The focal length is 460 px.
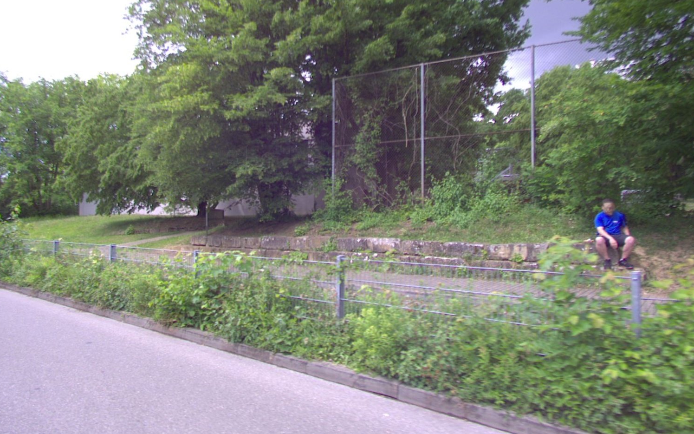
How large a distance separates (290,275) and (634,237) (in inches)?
275

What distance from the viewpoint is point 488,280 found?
9844mm

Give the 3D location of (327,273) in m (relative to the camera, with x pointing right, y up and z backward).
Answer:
(-0.51, -1.35, -11.42)

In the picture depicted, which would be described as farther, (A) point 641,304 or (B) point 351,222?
(B) point 351,222

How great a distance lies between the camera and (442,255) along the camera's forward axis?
35.2 feet

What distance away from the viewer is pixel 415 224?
12.4 metres

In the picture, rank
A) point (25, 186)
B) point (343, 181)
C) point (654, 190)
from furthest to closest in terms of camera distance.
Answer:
point (25, 186), point (343, 181), point (654, 190)

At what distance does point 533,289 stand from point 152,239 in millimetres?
20825

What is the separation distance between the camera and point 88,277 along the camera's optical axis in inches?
297

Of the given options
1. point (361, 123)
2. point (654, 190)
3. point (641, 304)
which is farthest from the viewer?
point (361, 123)

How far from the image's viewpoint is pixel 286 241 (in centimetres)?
1376

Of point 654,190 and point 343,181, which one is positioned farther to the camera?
point 343,181

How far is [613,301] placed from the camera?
24.7ft

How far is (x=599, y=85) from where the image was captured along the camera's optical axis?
9512 mm

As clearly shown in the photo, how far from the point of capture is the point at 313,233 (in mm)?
13840

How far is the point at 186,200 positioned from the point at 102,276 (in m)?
8.95

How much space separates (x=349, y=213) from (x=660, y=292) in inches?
312

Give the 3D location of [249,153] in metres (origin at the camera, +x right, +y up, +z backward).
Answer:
(-3.21, 2.02, -14.94)

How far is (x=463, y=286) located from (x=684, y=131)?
19.9ft

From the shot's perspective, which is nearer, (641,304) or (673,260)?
(641,304)

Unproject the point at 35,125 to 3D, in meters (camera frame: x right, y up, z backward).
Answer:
(-29.92, 8.51, -42.38)

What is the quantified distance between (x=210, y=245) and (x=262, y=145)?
404 centimetres

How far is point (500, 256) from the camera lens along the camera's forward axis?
9954mm
